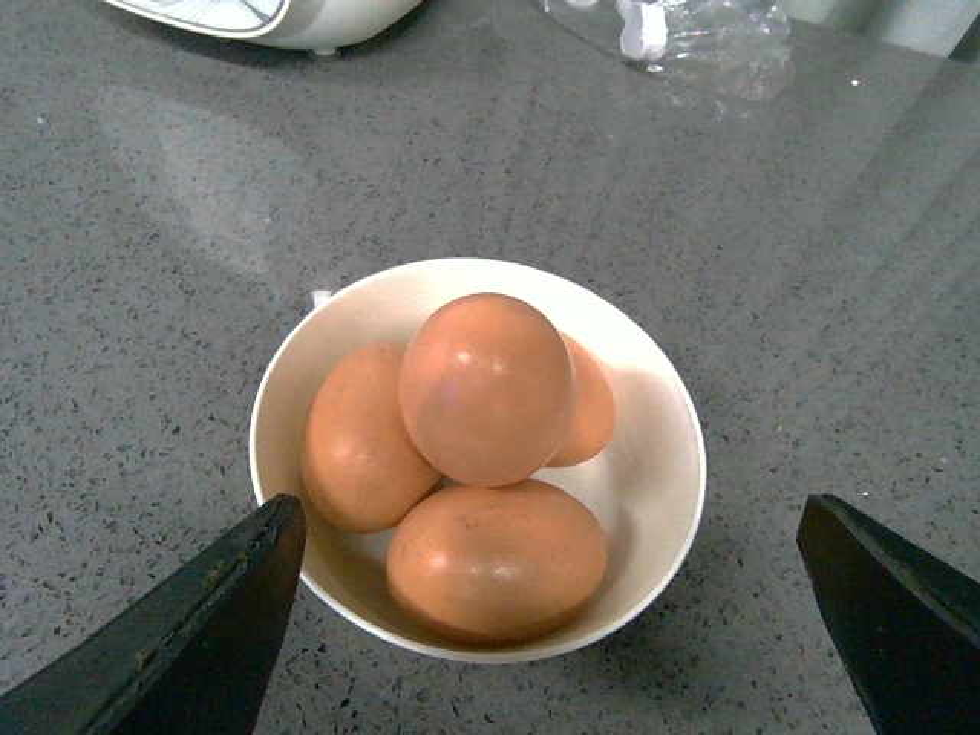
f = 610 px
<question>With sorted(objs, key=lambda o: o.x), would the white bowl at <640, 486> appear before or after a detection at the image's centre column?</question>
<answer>After</answer>
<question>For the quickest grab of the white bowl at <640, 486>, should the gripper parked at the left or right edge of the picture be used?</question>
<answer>Right</answer>
